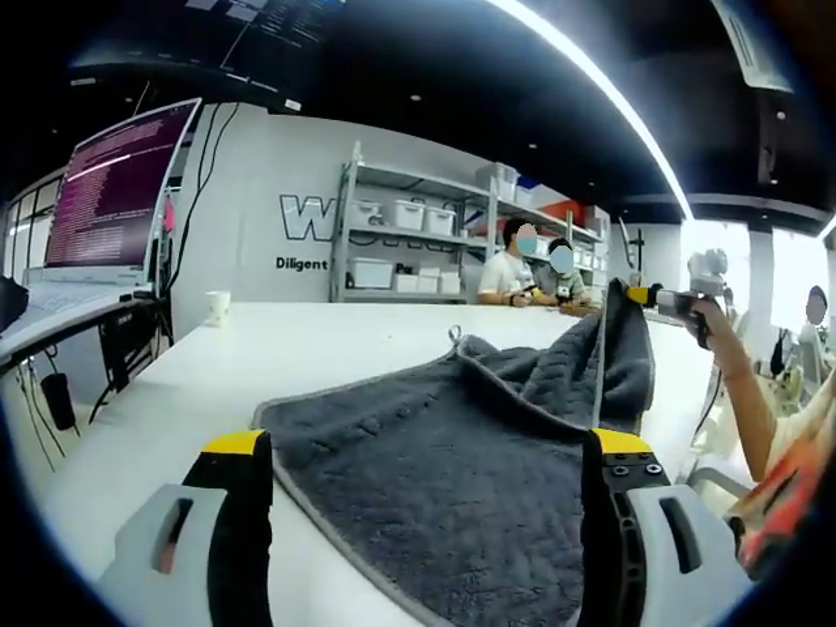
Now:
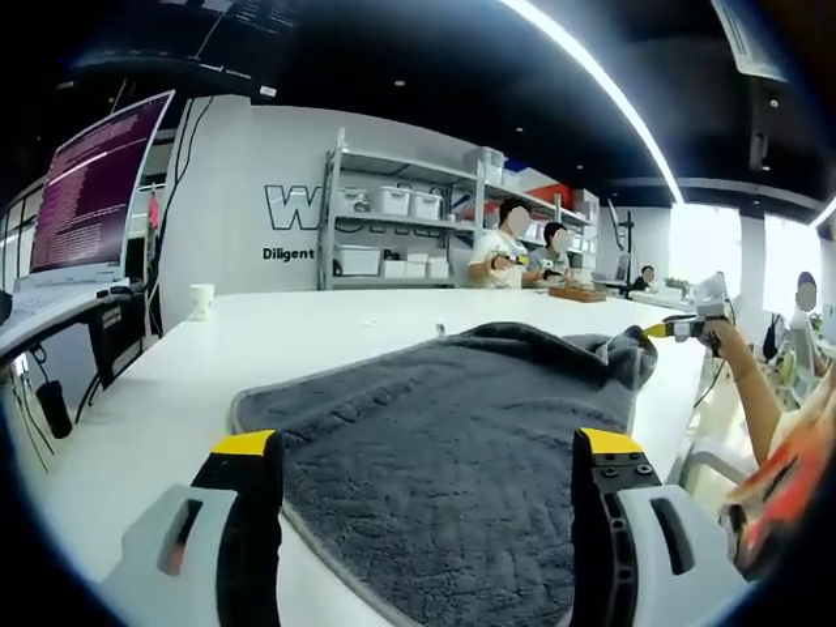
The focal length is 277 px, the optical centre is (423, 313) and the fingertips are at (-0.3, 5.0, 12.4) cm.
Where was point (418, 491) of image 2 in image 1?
[440, 500]
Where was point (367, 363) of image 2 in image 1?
[386, 378]
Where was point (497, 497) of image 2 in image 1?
[513, 505]
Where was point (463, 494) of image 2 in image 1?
[482, 502]
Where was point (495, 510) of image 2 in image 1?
[512, 516]
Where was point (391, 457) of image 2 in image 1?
[414, 469]
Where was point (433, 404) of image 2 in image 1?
[451, 419]
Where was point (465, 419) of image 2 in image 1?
[482, 434]
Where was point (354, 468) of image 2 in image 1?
[379, 478]
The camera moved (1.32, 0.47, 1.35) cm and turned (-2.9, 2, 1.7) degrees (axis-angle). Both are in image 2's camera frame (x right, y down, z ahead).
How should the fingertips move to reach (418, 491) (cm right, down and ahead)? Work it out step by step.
Same point in image 1: (440, 500)
Lens distortion: too large to triangulate
Depth: about 14.9 cm
Right of the camera: about -0.3 cm
Down from the camera: about 11.3 cm
Offset = (right, down, depth) - fingertips = (-0.3, 11.3, 14.9) - (-0.3, 5.0, 12.4) = (0.0, 6.3, 2.5) cm
Would closing now pinch that exact spot? no
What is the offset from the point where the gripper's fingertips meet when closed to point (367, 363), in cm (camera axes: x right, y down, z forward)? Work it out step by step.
Same point in image 1: (386, 378)
Lens distortion: too large to triangulate
Depth: about 35.5 cm
Right of the camera: about -7.3 cm
Down from the camera: about 6.7 cm
Offset = (right, down, depth) - fingertips = (-7.3, 6.7, 35.5) - (-0.3, 5.0, 12.4) = (-7.0, 1.7, 23.1) cm
Would closing now pinch that exact spot? no
